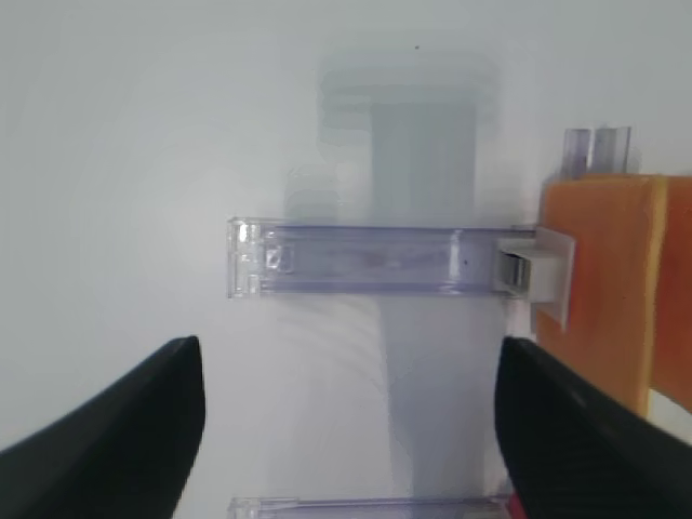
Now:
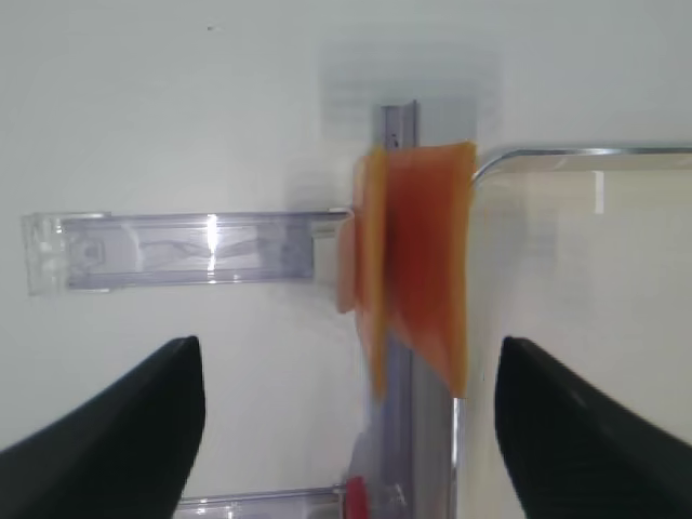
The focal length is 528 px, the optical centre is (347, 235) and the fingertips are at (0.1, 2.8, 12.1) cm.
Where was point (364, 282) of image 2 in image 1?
[621, 307]
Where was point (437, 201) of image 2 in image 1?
out of view
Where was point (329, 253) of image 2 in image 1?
[550, 273]
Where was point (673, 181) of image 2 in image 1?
out of view
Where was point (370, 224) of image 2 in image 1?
[655, 247]
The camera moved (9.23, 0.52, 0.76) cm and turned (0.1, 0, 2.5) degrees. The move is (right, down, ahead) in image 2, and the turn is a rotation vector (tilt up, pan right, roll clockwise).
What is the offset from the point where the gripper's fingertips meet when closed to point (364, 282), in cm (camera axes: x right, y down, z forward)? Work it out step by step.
Match in image 1: (621, 307)
Lens distortion: small
Without the rotation = (621, 307) rotated by (-0.1, 0, -2.5) degrees = (624, 296)
Shift in x = 624 - 364 = 260 px
Pixels from centre = 624 - 347 = 277 px
Depth = (focal length * move right - pixels from centre * move ahead) / shift = (528 * 9.23 - 277 * 0.76) / 260 = (4873.44 - 210.52) / 260 = 4662.92 / 260 = 17.9 cm
Right of the camera = (x - centre x) * depth / focal length = (364 - 347) * 17.9 / 528 = 0.6 cm
Down from the camera = (y - centre y) * depth / focal length = (282 - 235) * 17.9 / 528 = 1.6 cm
Offset = (right, down, depth) - fingertips = (0.6, 1.6, 17.9) - (0.1, 2.8, 12.1) = (0.5, -1.2, 5.8) cm
Between the fingers? no
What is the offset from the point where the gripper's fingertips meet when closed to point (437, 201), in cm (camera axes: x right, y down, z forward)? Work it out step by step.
Match in image 1: out of view, so can't triangulate
Estimated depth: about 18.2 cm
Right of the camera = (x - centre x) * depth / focal length = (437 - 347) * 18.2 / 528 = 3.1 cm
Down from the camera = (y - centre y) * depth / focal length = (201 - 235) * 18.2 / 528 = -1.2 cm
Offset = (right, down, depth) - fingertips = (3.1, -1.2, 18.2) - (0.1, 2.8, 12.1) = (3.0, -4.0, 6.1) cm
Between the fingers? no
